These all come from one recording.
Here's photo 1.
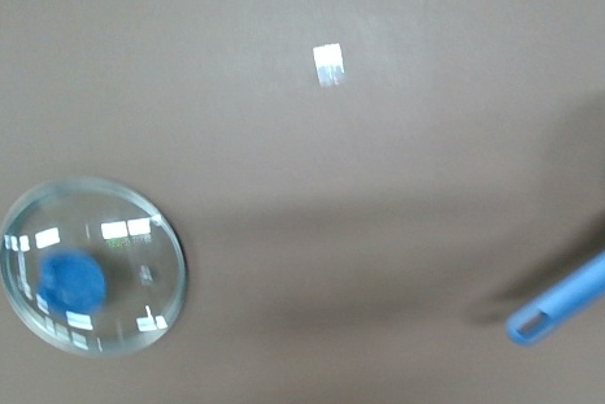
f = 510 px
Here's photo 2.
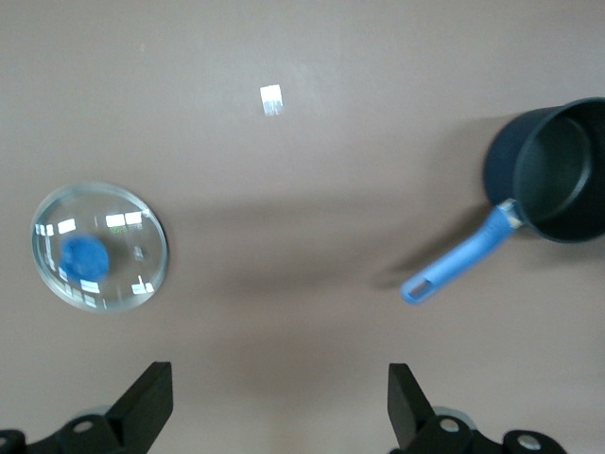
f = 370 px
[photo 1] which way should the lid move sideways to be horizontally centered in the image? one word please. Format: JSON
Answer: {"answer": "right"}
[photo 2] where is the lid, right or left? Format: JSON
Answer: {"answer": "left"}
